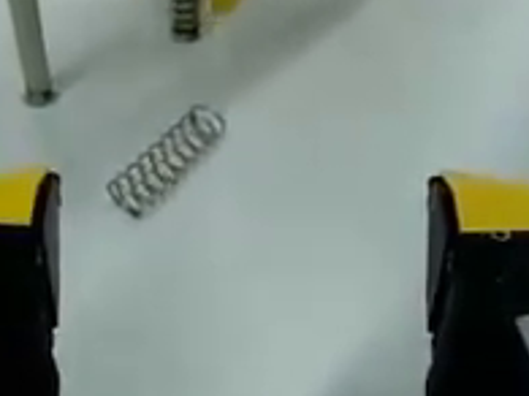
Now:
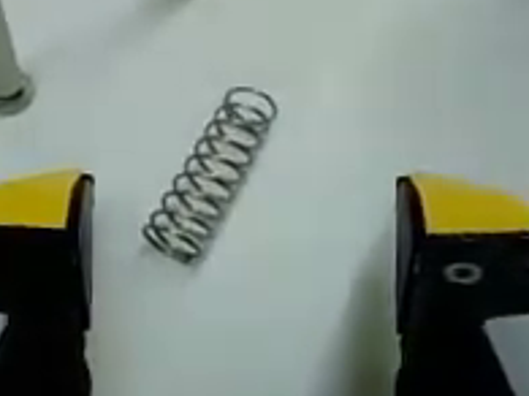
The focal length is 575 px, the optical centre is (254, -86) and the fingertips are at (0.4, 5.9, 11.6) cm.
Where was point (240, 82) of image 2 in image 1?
[202, 102]
